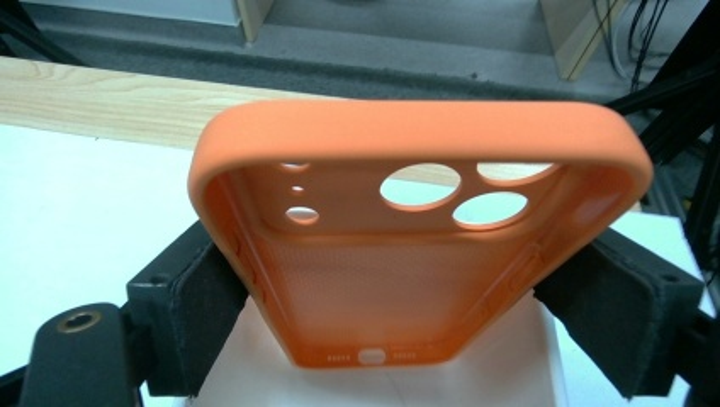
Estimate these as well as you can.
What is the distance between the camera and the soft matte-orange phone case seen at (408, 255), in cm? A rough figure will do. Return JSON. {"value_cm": 8}
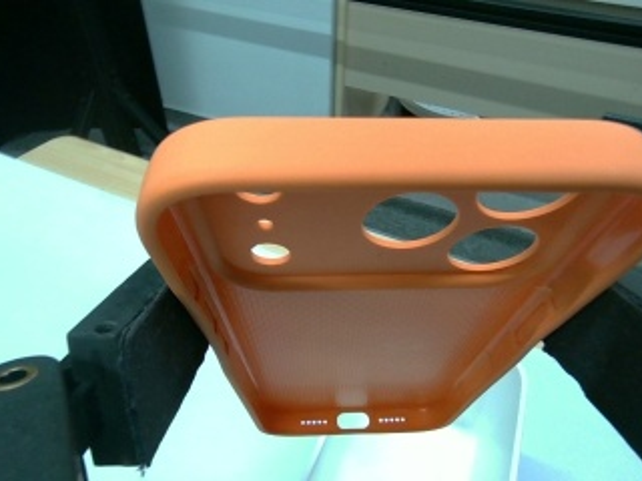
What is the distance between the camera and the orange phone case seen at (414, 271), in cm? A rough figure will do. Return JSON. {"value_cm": 8}
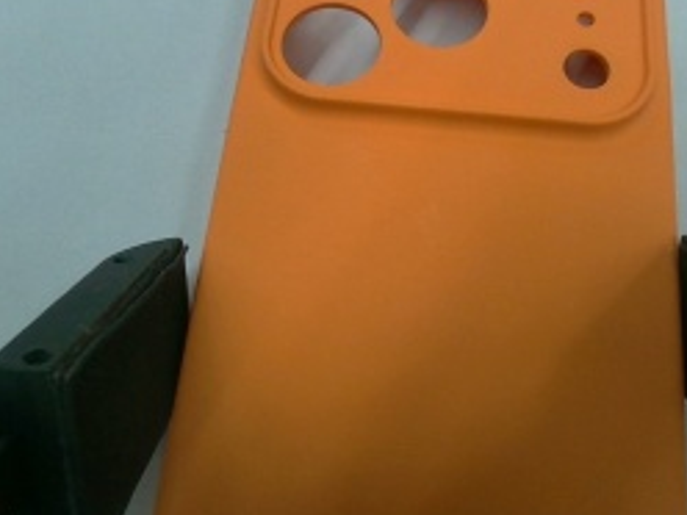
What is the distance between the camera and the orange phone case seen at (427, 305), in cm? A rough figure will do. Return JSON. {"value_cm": 8}
